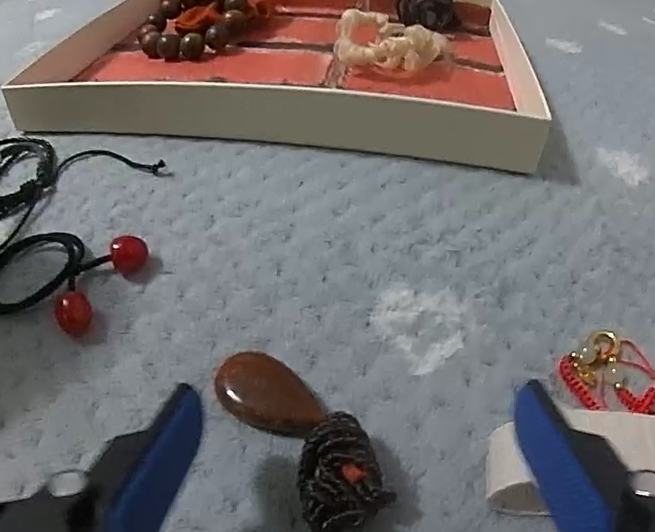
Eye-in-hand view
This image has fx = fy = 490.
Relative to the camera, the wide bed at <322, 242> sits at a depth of 0.200m.
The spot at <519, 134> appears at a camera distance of 0.218m.
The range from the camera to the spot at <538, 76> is 0.332m.
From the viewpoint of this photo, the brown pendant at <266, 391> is 0.145m away.
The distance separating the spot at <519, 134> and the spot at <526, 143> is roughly 0.006m.
